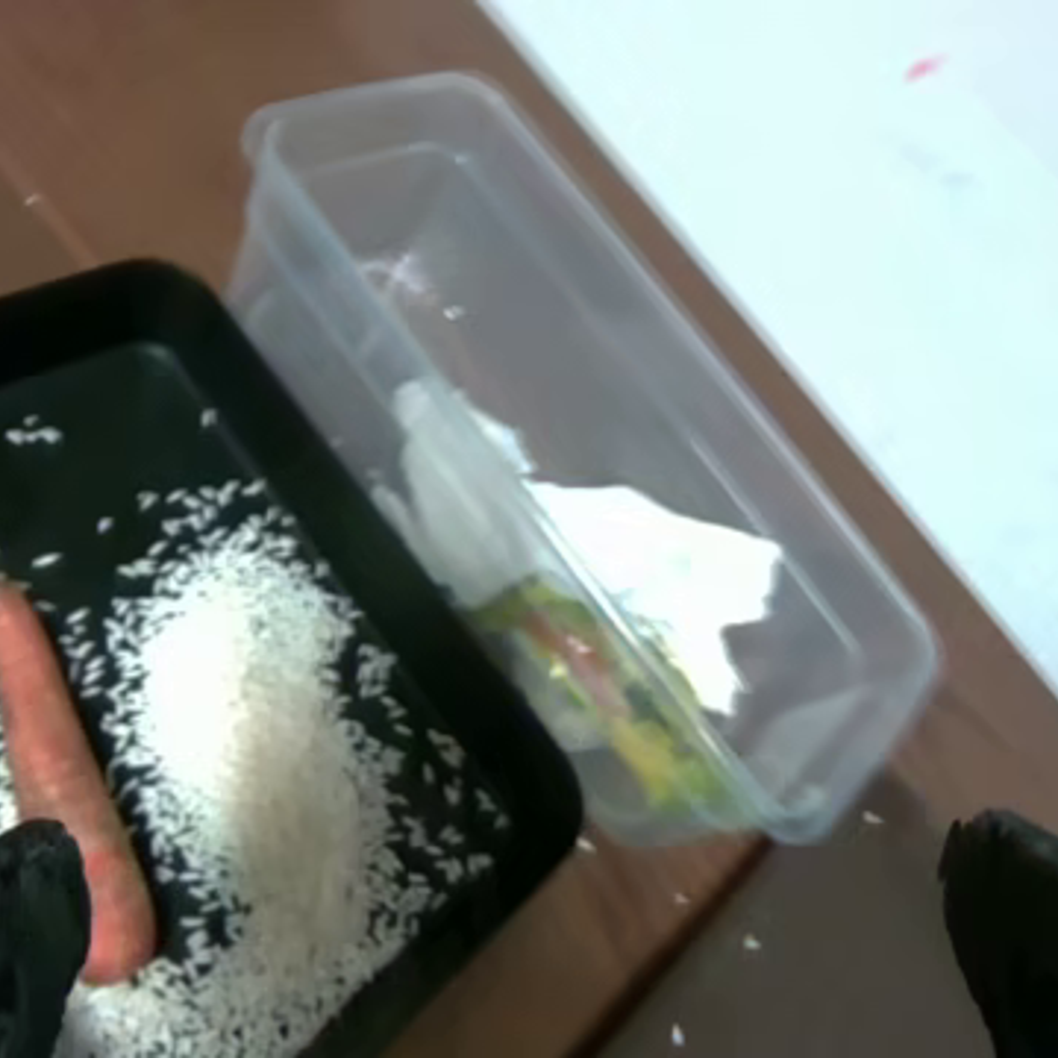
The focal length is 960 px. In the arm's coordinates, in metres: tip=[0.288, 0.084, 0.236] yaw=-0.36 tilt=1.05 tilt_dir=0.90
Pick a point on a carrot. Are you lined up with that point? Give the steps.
Carrot: pixel (63, 792)
Going straight down, the gripper lands at: (113, 999)
Error right in the image ≈ -0.028 m
Error up in the image ≈ 0.052 m
Image right, in the arm's axes = (cos(yaw), sin(yaw)) = (cos(-0.36), sin(-0.36)) = (0.936, -0.352)
Image up, in the arm's axes = (-sin(yaw), cos(yaw)) = (0.352, 0.936)
Move = error right · image right + error up · image up = -0.028 · (0.936, -0.352) + 0.052 · (0.352, 0.936) = (-0.008, 0.059) m
Goal = tip + move = (0.288, 0.084) + (-0.008, 0.059) = (0.280, 0.143) m
Length of the move = √((-0.008)² + 0.059²) = 0.060 m
Lined up (within 0.02 m)? 0.060 ≥ 0.02, so no
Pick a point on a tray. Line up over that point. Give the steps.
Tray: pixel (4, 427)
Going straight down, the gripper lands at: (113, 999)
Error right in the image ≈ -0.075 m
Error up in the image ≈ 0.185 m
Image right, in the arm's axes = (cos(yaw), sin(yaw)) = (cos(-0.36), sin(-0.36)) = (0.936, -0.352)
Image up, in the arm's axes = (-sin(yaw), cos(yaw)) = (0.352, 0.936)
Move = error right · image right + error up · image up = -0.075 · (0.936, -0.352) + 0.185 · (0.352, 0.936) = (-0.005, 0.200) m
Goal = tip + move = (0.288, 0.084) + (-0.005, 0.200) = (0.283, 0.284) m
Length of the move = √((-0.005)² + 0.200²) = 0.200 m
Lined up before the move (within 0.02 m)? 0.200 ≥ 0.02, so no
